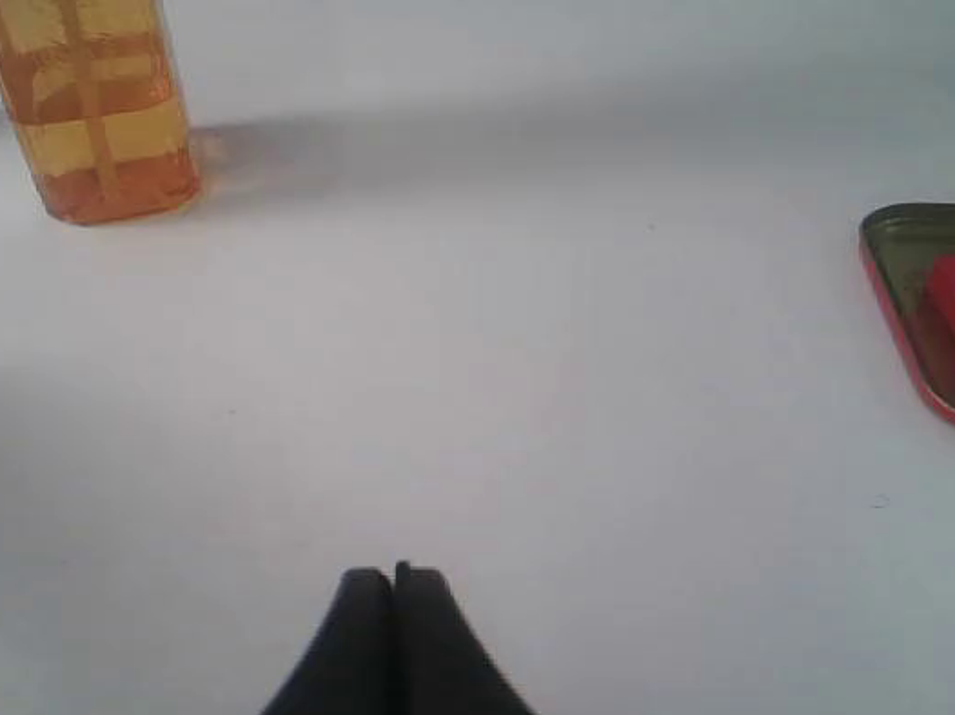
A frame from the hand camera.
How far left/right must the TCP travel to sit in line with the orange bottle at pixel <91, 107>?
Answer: 125 mm to the left
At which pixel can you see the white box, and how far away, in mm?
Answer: White box not visible
